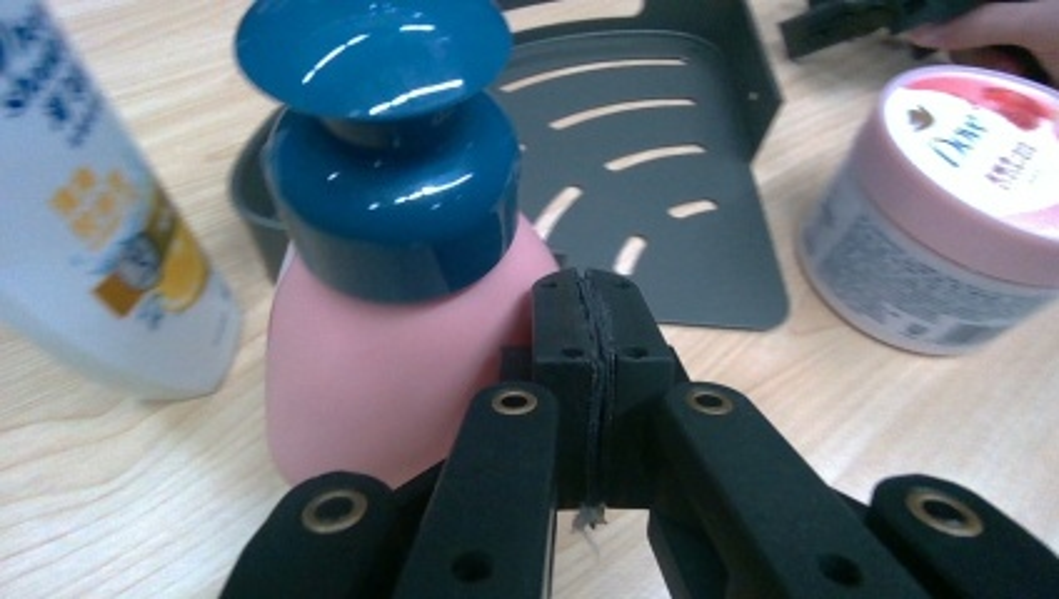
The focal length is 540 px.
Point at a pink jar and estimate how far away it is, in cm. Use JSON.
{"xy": [927, 243], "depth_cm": 18.5}
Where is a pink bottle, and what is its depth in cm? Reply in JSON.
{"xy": [418, 263], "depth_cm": 8.3}
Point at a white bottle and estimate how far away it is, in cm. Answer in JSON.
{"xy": [116, 295], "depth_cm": 14.0}
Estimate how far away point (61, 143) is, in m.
0.119
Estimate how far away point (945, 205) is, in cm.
17.5
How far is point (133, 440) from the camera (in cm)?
17.8
